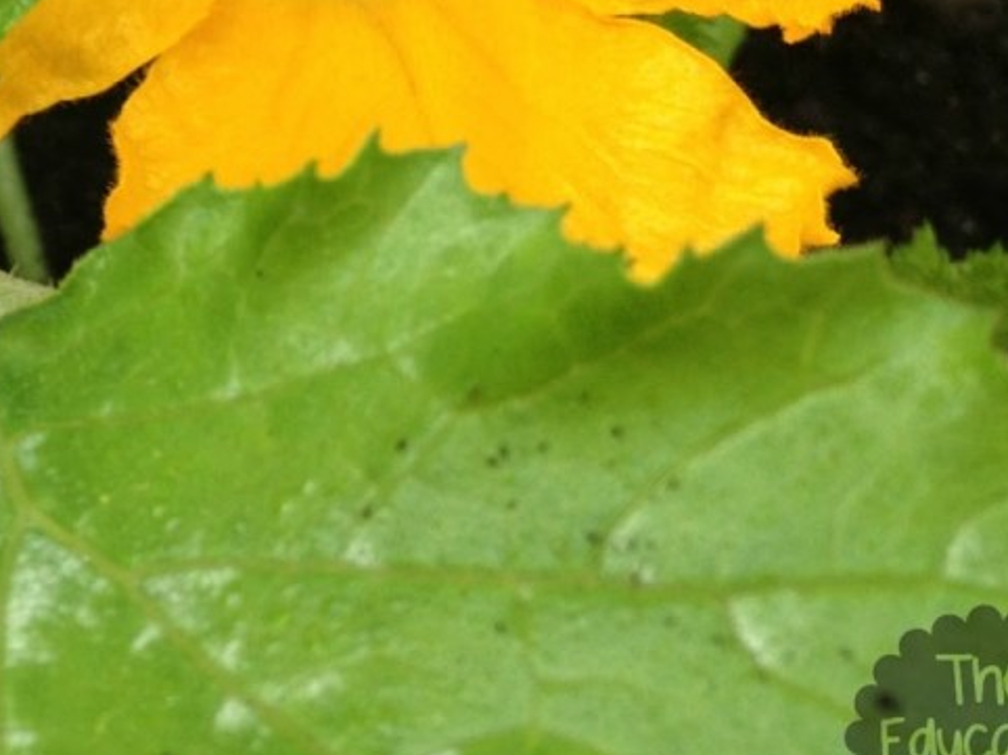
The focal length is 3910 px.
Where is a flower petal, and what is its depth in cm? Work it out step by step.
Pixel: (471, 95)
Endpoints: (157, 67), (843, 166)
Size in pixels = sqrt((843 - 157)**2 + (166 - 67)**2) = 693 px
True size ~ 7.0 cm
Distance = focal length * true size / size in pixels = 3910 * 7.0 / 693 = 39.5 cm
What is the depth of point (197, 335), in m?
0.342
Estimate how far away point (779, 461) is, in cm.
32.8
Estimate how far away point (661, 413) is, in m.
0.330
